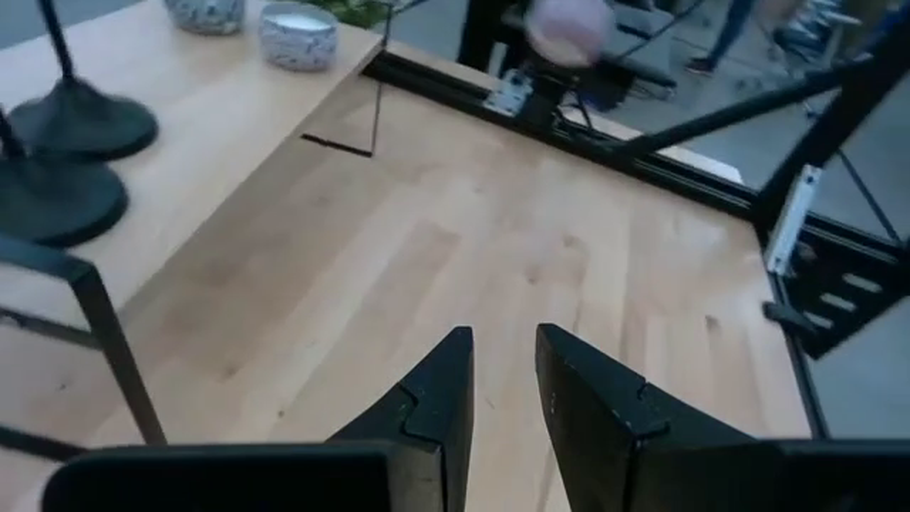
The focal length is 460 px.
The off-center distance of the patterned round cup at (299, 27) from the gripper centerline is 134 mm left.
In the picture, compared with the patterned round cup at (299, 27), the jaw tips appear lower.
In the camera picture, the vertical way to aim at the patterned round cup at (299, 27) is up.
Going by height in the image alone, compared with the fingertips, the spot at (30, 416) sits lower.
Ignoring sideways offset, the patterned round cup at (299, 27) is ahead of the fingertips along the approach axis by 295 mm.
